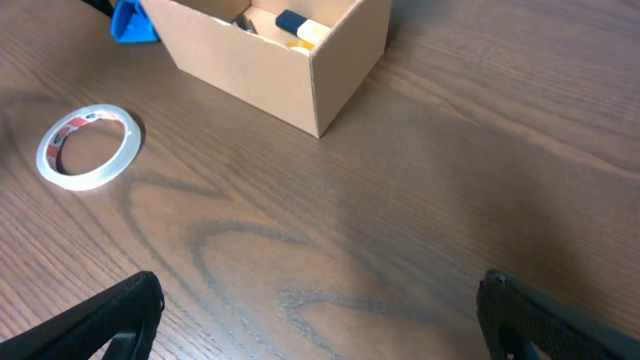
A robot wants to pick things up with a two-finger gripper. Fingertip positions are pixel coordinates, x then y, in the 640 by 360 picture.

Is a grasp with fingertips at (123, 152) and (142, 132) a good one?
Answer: No

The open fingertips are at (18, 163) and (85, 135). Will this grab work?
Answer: Yes

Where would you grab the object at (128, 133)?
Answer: [[109, 131], [136, 108]]

